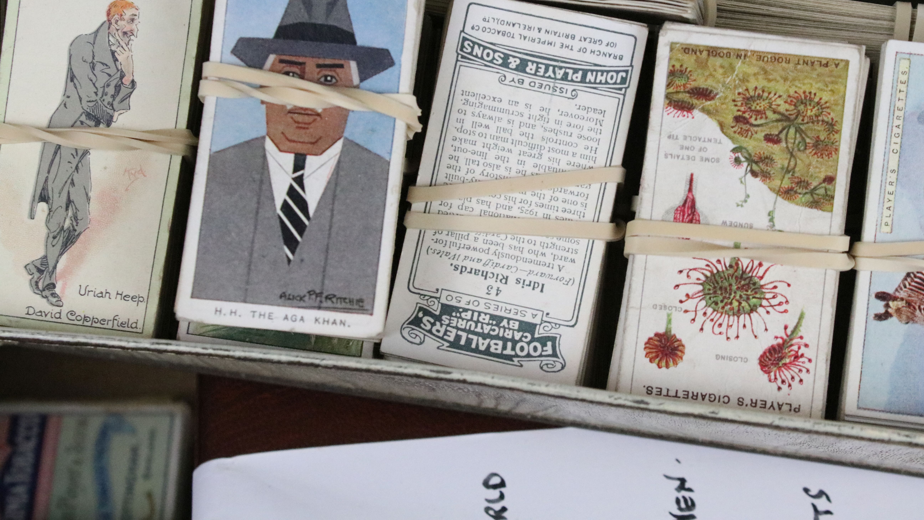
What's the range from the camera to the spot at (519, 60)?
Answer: Approximately 232 mm.
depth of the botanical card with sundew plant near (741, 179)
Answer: Approximately 229 mm.
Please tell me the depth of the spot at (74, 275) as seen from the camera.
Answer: Approximately 233 mm.
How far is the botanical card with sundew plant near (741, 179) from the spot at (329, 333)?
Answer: Approximately 77 mm.
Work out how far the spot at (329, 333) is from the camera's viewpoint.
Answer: Approximately 222 mm.
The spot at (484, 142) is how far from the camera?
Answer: Approximately 232 mm.
